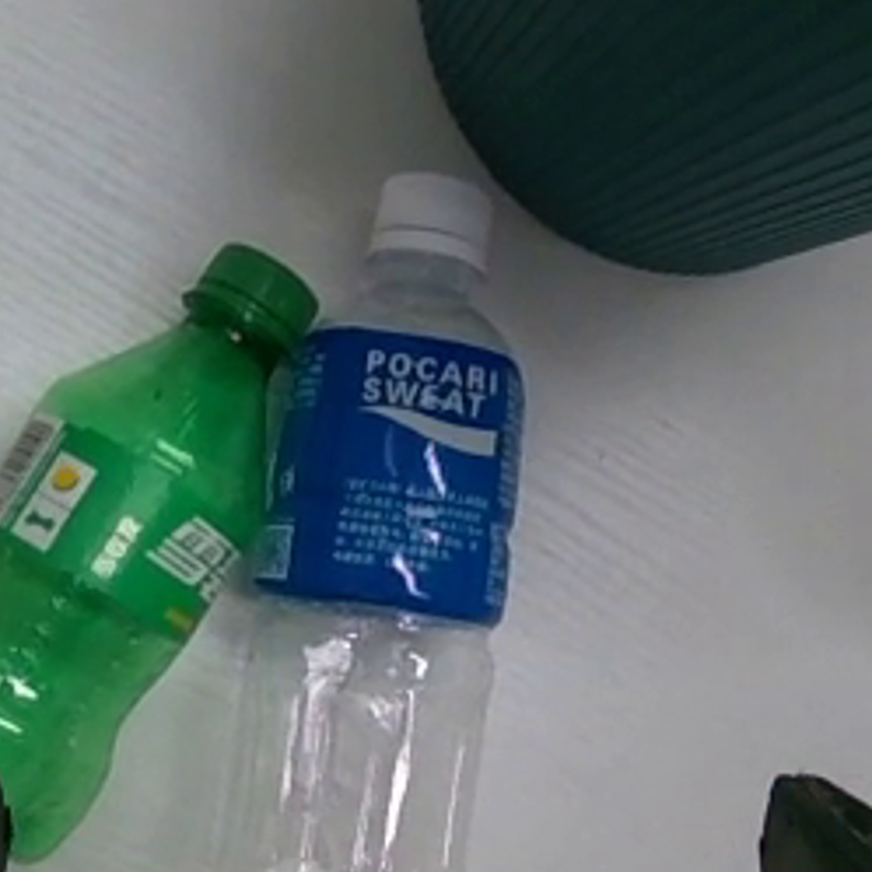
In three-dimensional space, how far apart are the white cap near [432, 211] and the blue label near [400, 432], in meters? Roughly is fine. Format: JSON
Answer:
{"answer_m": 0.06}
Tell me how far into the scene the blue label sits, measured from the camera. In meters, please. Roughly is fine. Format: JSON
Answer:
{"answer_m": 0.34}
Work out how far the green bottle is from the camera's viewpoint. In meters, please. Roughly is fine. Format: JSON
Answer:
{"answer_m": 0.32}
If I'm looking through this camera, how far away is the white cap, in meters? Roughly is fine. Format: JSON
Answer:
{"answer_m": 0.36}
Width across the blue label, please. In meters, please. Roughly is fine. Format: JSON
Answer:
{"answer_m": 0.06}
